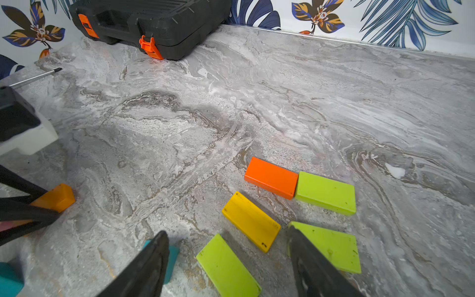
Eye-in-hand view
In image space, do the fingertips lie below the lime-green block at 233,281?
no

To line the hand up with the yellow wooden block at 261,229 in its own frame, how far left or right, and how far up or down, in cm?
3 cm right, 6 cm down

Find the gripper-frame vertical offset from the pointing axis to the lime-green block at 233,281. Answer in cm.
9 cm down

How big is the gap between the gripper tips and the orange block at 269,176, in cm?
around 12 cm

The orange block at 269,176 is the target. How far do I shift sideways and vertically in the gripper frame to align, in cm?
5 cm right, 4 cm down

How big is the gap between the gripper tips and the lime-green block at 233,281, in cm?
around 9 cm

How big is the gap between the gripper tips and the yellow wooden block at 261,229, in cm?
around 9 cm

